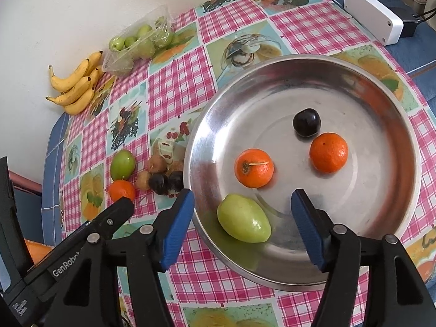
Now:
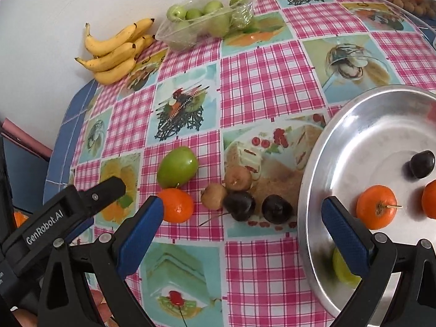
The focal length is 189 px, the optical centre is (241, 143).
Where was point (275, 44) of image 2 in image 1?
[185, 54]
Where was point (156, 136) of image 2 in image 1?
[112, 147]
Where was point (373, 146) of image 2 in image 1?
[256, 118]
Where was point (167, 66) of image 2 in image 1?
[115, 90]
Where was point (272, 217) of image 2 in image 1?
[177, 187]
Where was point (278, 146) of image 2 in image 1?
[182, 135]
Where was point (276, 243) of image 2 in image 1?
hidden
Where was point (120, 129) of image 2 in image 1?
[89, 148]
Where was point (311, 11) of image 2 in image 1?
[220, 14]
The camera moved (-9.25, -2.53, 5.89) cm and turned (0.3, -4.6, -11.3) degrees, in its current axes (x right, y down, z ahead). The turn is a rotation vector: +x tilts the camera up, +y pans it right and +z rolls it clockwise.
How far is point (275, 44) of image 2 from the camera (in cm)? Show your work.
Match in image 1: (185, 54)
Lens distortion: too large to triangulate
Depth by eye ≈ 25.1 cm
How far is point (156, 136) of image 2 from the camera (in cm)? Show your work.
Match in image 1: (112, 147)
Lens distortion: too large to triangulate
Depth by eye ≈ 25.3 cm
